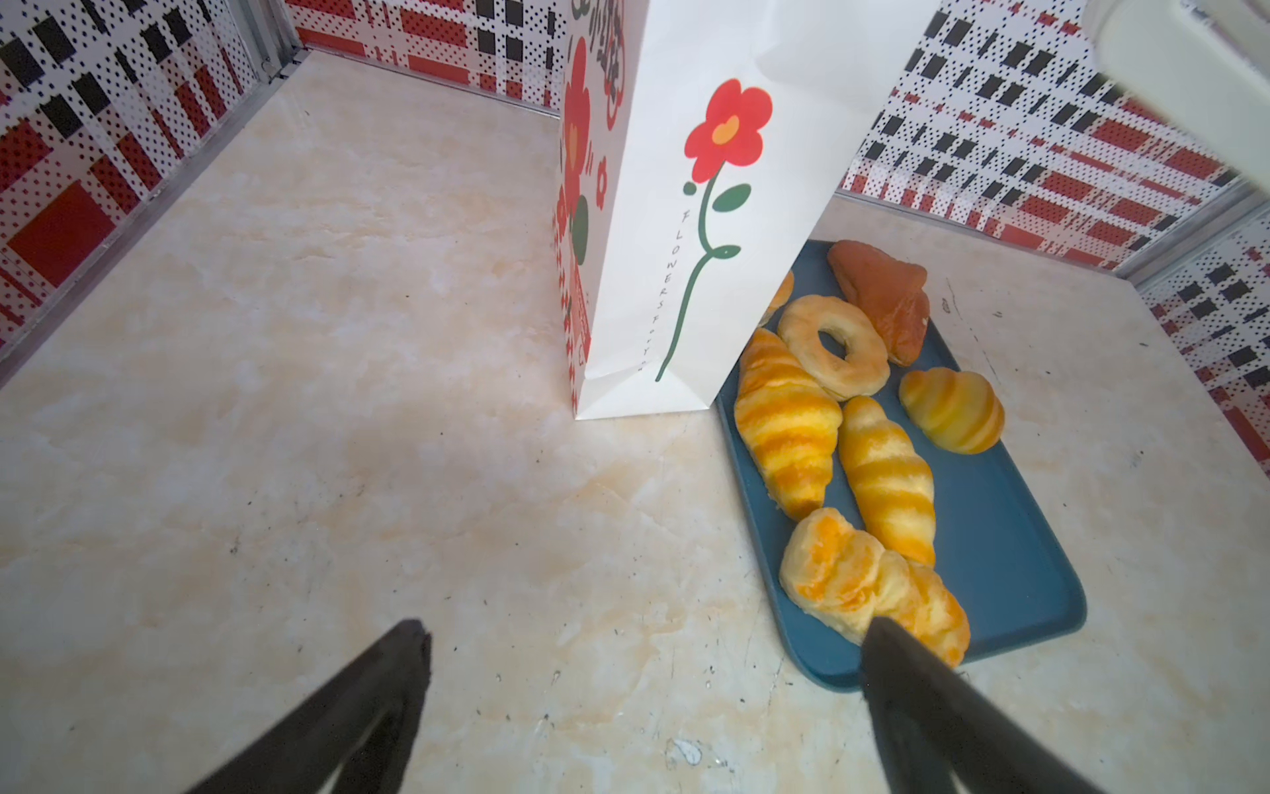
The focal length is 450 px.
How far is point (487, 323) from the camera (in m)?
0.358
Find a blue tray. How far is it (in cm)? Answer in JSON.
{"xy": [1003, 566], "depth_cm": 35.6}
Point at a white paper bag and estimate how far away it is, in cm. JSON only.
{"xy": [725, 100], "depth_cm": 15.5}
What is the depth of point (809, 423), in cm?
32.2
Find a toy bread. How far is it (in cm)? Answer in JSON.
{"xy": [787, 411], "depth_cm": 32.2}
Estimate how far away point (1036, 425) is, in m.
0.455
